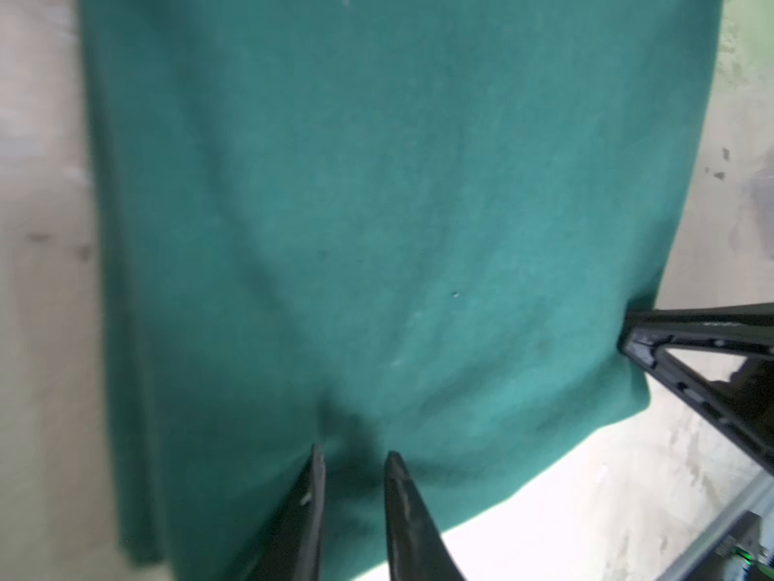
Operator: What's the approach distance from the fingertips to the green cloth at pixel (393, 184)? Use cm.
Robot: 3.3
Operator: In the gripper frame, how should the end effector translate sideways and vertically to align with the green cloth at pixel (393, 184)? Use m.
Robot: right 0.012, up 0.069
